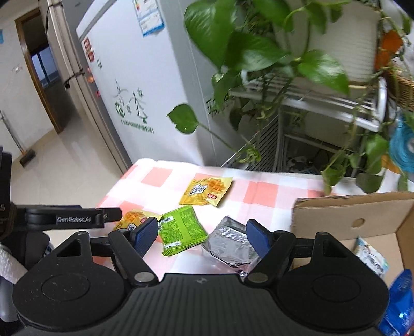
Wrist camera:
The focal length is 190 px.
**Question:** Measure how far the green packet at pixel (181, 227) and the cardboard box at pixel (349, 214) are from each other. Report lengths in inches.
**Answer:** Around 9.0 in.

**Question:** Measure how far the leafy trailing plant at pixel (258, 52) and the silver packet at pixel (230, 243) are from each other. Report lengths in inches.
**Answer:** Around 8.8 in.

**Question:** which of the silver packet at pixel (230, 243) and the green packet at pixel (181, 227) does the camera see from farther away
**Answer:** That would be the green packet.

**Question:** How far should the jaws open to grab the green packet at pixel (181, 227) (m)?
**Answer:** I'd say 0.061 m.

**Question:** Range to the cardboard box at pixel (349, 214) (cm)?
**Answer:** Looks like 16.8 cm.

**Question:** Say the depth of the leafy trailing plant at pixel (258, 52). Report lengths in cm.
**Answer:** Estimated at 16.9 cm.

